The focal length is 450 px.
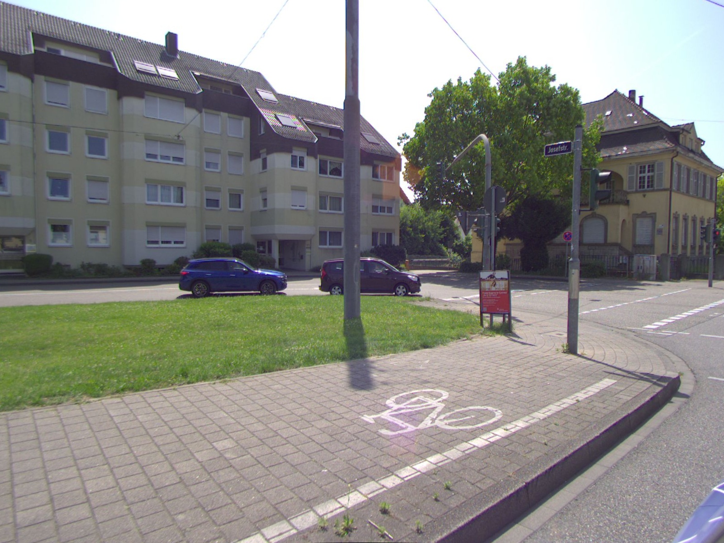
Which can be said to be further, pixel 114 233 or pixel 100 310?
pixel 114 233

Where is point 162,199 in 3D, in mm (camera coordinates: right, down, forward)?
(-13354, -4635, 30200)

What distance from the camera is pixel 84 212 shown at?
28267mm

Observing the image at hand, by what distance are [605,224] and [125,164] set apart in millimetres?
34293

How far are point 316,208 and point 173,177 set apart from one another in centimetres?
1035

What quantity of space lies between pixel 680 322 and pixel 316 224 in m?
26.9

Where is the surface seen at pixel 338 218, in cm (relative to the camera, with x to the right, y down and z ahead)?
(-191, -412, 3615)

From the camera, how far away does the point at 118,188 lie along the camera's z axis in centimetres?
2935

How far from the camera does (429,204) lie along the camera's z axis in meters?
30.0

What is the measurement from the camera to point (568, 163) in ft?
94.7

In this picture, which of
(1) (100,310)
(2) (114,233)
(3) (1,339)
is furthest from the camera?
(2) (114,233)

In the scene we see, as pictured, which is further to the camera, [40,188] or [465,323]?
[40,188]

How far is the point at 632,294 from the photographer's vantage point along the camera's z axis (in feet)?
59.8

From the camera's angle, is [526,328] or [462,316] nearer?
[526,328]

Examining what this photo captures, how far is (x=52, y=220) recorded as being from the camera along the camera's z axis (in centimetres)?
2728

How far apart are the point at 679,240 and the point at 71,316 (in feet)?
127

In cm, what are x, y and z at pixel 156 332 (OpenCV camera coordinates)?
(-419, 120, 925)

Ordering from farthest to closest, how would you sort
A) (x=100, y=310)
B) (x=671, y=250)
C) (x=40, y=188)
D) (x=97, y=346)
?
(x=671, y=250), (x=40, y=188), (x=100, y=310), (x=97, y=346)

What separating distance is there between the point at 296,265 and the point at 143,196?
1179 cm

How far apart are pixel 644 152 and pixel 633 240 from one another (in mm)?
6267

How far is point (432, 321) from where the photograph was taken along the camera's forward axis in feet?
31.6

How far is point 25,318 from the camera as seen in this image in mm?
11422

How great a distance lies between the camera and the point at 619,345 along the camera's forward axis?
26.1ft
